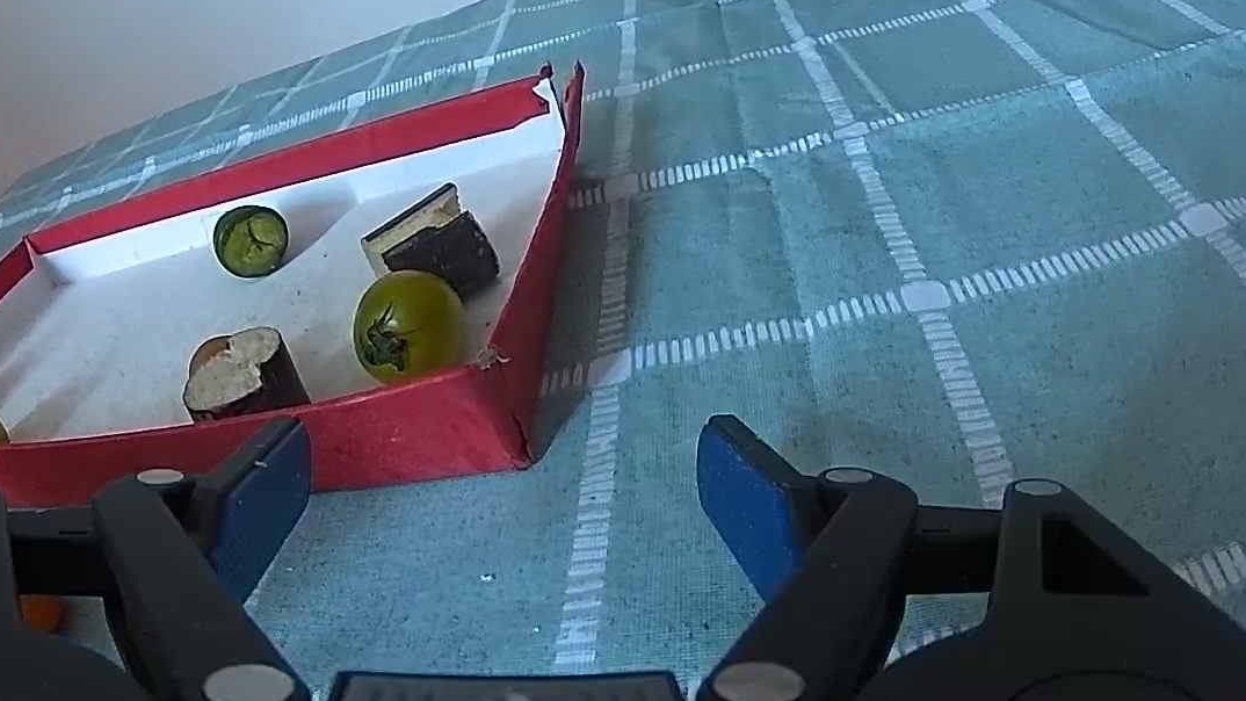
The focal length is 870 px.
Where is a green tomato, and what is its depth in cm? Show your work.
Position in the image: (407, 323)
Edges: (353, 337), (462, 309)
Apparent size = √((462 - 353)² + (337 - 309)²) = 113 px
Real size ≈ 3.2 cm
Depth = focal length · real size / apparent size = 870 · 3.2 / 113 = 24.6 cm
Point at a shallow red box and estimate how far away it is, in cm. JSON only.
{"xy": [85, 323], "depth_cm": 37.5}
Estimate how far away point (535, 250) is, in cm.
23.6
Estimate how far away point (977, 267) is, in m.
0.209
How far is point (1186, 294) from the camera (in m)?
0.165
